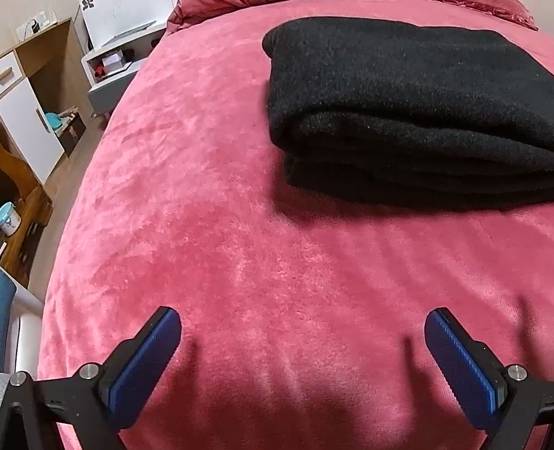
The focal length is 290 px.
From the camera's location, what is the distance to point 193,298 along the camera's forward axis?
0.533 feet

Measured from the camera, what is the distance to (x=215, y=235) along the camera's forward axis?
0.19 m

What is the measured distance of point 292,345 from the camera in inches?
5.45

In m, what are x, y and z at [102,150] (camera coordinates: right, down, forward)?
(-0.204, -0.084, 0.286)

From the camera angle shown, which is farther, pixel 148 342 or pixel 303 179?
pixel 303 179

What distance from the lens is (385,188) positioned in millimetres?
182

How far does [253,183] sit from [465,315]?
162mm

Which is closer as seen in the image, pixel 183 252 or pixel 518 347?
pixel 518 347

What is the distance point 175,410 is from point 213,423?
0.02 m

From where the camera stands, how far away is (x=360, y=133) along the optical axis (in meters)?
0.14

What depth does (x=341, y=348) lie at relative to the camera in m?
0.13

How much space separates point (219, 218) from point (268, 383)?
0.11m

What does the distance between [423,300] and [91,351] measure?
7.95 inches

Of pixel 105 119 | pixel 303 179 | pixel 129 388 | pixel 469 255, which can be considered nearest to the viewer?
pixel 129 388

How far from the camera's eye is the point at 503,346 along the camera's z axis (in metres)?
0.11

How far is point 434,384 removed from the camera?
4.37 inches

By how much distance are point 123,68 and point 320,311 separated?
5.951 ft

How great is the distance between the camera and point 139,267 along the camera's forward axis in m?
0.18

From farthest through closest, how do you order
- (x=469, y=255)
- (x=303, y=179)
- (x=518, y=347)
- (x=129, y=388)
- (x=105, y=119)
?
(x=105, y=119) > (x=303, y=179) > (x=469, y=255) > (x=518, y=347) > (x=129, y=388)

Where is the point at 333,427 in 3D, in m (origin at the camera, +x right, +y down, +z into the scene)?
(0.024, 0.093, 0.109)

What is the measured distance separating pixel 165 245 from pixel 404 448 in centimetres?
18.4

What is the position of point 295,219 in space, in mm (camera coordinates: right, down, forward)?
(12, -3, 185)

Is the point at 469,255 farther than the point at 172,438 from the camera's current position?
Yes
